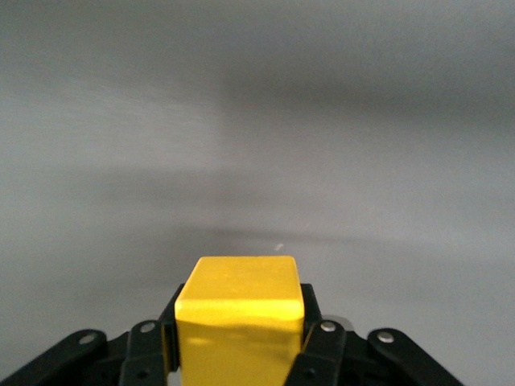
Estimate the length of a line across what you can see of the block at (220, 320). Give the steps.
Physical size ≈ 4.8 cm
Edge pixels: (175, 320), (304, 320)
Apparent size = 304 − 175 = 129 px
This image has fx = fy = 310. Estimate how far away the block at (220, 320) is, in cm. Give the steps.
Depth = focal length × physical size ÷ apparent size = 310 × 4.8 ÷ 129 = 11.5 cm
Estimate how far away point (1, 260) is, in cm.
29.3
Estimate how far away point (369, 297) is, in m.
0.287
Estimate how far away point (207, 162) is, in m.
0.270
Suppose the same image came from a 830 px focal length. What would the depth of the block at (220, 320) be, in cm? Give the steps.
Depth = focal length × physical size ÷ apparent size = 830 × 4.8 ÷ 129 = 30.9 cm
